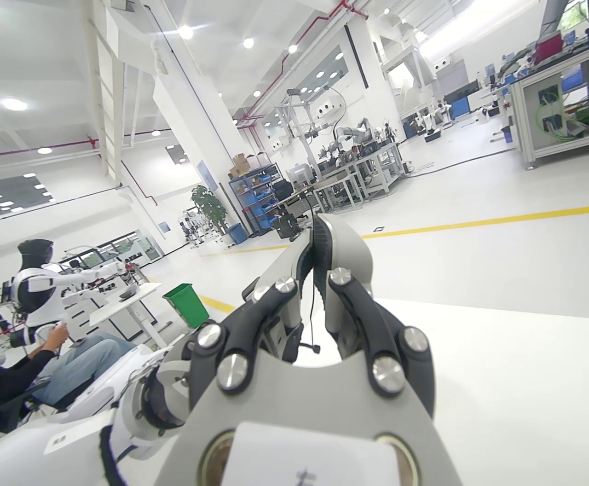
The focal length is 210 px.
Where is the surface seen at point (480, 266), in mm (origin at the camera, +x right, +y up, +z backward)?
(1119, -260, -1363)

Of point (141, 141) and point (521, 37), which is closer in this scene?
point (521, 37)

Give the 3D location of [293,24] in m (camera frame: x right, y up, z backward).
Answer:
(-0.452, 4.964, -5.023)

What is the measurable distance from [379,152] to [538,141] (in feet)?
6.385

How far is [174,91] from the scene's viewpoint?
14.266ft

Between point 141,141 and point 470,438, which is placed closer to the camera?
point 470,438

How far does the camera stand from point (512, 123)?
2.319 metres

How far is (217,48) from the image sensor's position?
15.514 ft

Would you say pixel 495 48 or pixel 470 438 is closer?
pixel 470 438

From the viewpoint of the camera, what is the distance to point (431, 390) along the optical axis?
5.7 cm

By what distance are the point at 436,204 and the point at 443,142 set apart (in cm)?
357.9

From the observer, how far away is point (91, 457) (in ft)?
0.479

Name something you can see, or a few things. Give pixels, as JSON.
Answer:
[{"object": "thin black zip tie", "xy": [314, 295]}]

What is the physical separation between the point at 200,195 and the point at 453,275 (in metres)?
5.438

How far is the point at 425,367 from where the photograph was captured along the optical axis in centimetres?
6.1

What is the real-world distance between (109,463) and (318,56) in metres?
7.787

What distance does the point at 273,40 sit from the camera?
519.1cm

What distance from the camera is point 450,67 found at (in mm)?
5175
